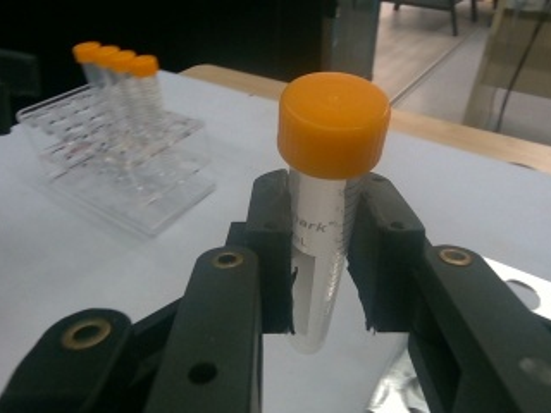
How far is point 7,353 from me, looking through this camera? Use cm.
approximately 24 cm
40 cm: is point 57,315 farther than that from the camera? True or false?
false
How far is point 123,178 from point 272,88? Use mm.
approximately 333 mm
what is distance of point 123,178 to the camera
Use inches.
approximately 13 in
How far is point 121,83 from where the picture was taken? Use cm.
approximately 32 cm
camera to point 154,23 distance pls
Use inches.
approximately 40 in
